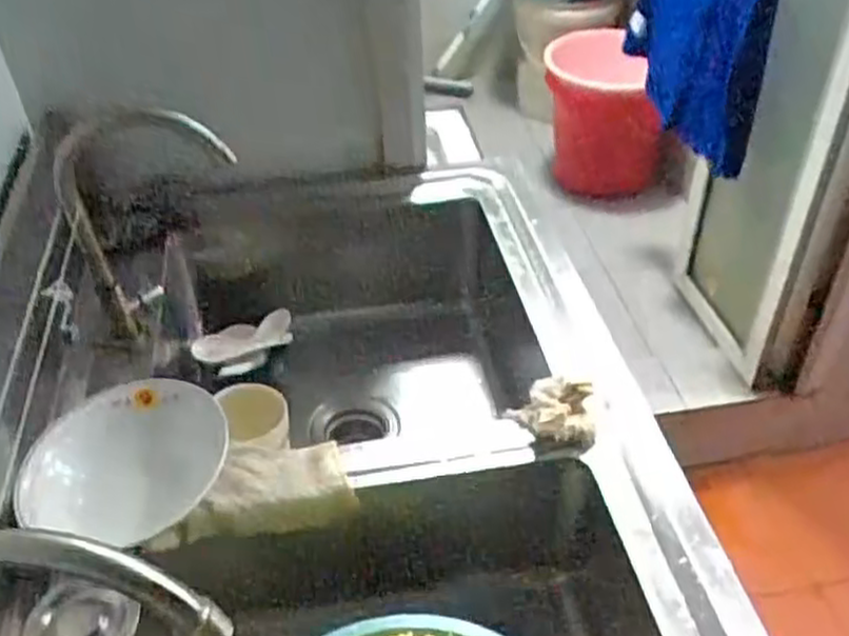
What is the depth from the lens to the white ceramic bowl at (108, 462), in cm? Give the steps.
Edges: (23, 460), (225, 459)
True size across the view ≈ 16.6 cm
Size in pixels = √((225 − 23)² + (460 − 459)²) = 202 px
Focal length ≈ 810 px
Depth = focal length × true size ÷ size in pixels = 810 × 16.6 ÷ 202 = 66.6 cm
